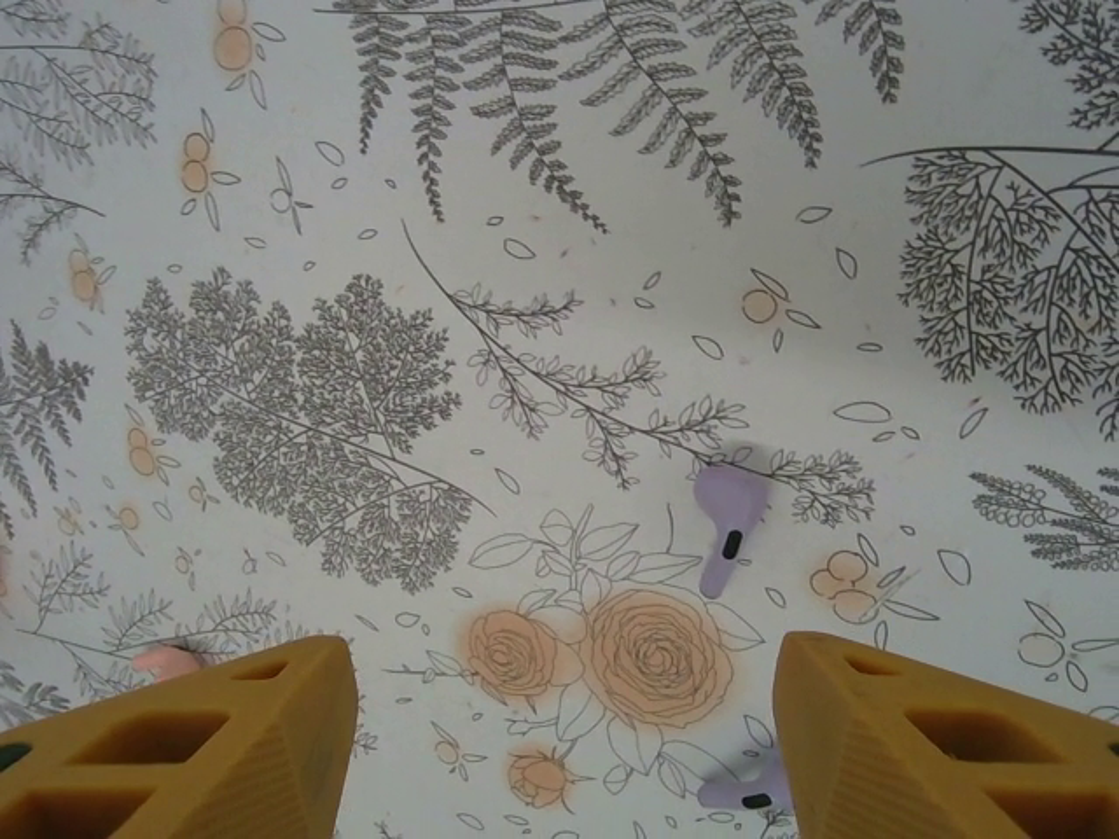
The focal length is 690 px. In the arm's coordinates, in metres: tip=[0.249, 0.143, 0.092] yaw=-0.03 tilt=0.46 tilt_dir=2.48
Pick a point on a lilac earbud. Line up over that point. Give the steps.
Lilac earbud: at (731, 493)
Going straight down, the gripper lands at: (688, 501)
Gap right in the picture ~ 0.012 m
Gap up in the picture ~ 0.005 m
Picture right, in the arm's axes = (cos(yaw), sin(yaw)) = (cos(-0.03), sin(-0.03)) = (1.000, -0.030)
Picture up, in the arm's axes = (-sin(yaw), cos(yaw)) = (0.030, 1.000)
Move = gap right * picture right + gap up * picture up = 0.012 * (1.000, -0.030) + 0.005 * (0.030, 1.000) = (0.012, 0.005) m
Goal = tip + move = (0.249, 0.143) + (0.012, 0.005) = (0.261, 0.148) m
Length of the move = sqrt(0.012**2 + 0.005**2) = 0.013 m
Lined up before moving (within 0.02 m)? 0.013 < 0.02, so yes
